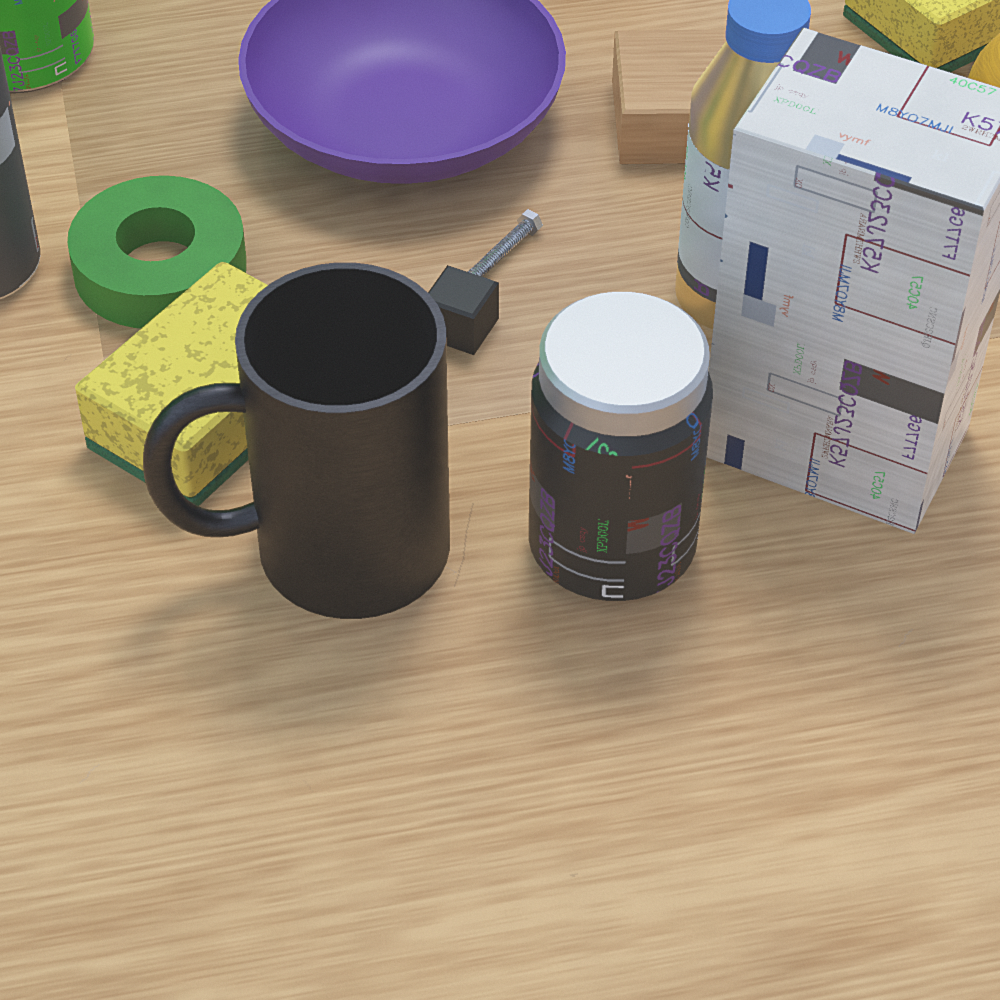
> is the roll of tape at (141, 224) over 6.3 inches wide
no
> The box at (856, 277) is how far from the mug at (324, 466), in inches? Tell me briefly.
Measured point to point, the mug at (324, 466) and the box at (856, 277) are 7.5 inches apart.
